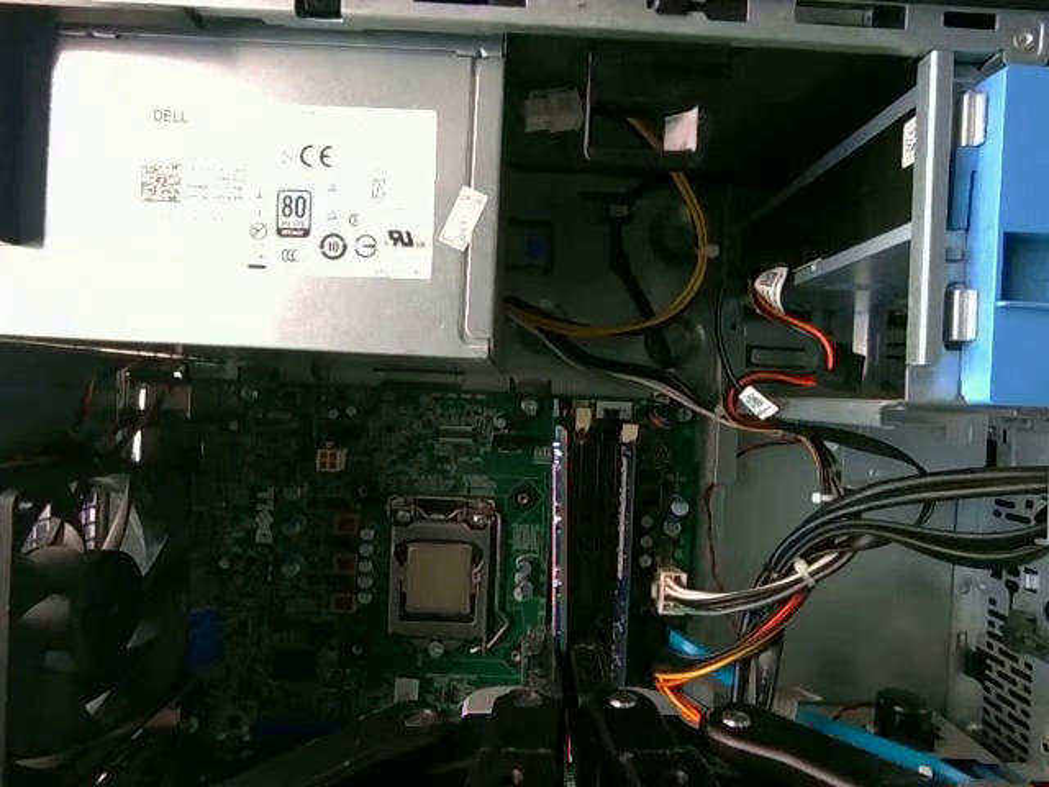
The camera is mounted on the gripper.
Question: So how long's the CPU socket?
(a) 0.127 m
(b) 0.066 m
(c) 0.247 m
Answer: b

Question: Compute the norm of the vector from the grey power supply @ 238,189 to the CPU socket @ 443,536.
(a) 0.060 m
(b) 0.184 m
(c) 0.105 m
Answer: b

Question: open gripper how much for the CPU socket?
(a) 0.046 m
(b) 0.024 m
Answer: a

